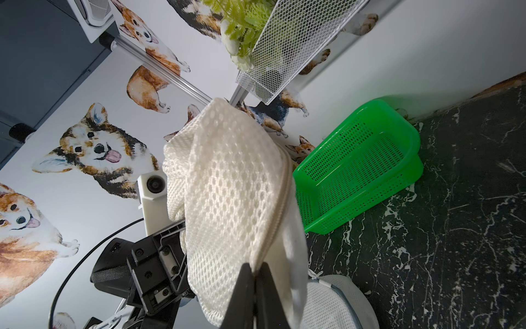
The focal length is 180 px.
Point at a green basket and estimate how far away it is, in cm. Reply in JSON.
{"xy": [364, 163], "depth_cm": 55.3}
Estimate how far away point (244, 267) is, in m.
0.087
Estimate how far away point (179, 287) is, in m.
0.202
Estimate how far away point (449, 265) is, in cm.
30.1
